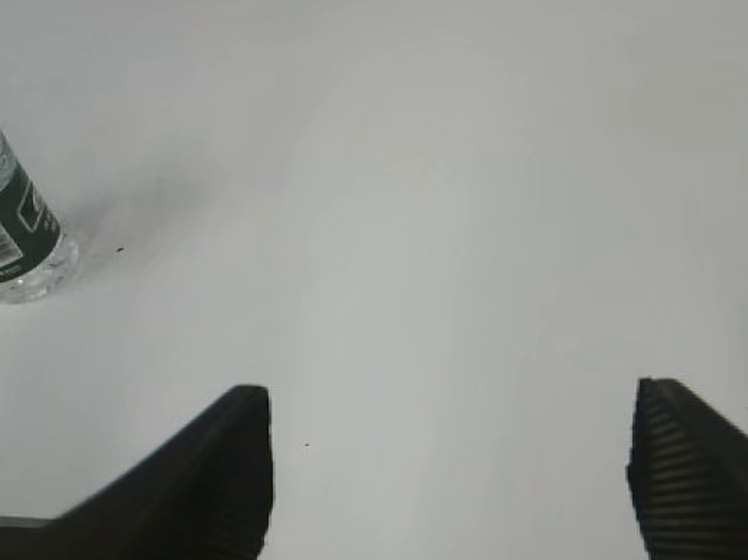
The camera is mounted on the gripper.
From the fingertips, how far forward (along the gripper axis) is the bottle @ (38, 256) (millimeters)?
about 269 mm
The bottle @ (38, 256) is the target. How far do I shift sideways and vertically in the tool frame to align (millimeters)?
left by 224 mm and down by 72 mm
